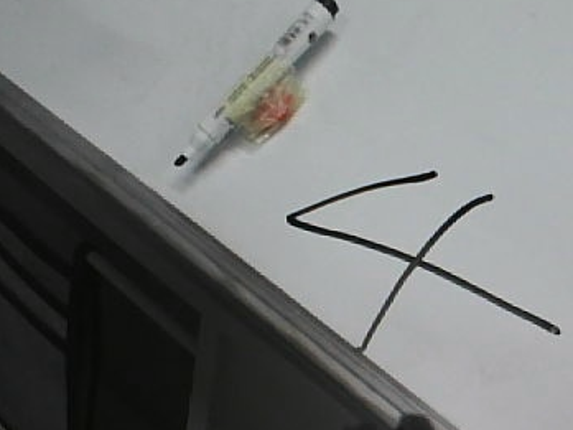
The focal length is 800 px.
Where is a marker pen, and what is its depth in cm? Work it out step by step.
Location: (312, 23)
Opposite edges: (180, 165), (333, 2)
Size in the image = √((333 − 180)² + (165 − 2)²) = 224 px
Actual size ≈ 13.3 cm
Distance from the camera = focal length × actual size / size in the image = 800 × 13.3 / 224 = 47.5 cm
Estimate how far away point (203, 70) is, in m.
0.514
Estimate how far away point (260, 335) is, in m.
0.435
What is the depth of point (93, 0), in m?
0.568
